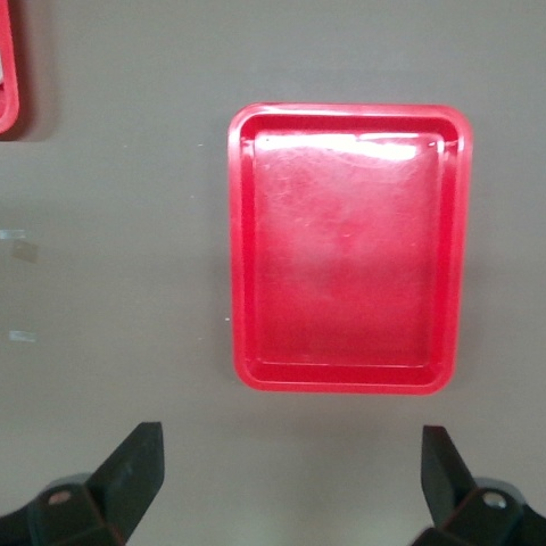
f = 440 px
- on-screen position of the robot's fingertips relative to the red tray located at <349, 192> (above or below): below
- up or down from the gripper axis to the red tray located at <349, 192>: up
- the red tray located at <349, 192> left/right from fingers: 4 centimeters right
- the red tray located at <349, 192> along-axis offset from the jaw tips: 37 centimeters
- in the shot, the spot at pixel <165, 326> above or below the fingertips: above
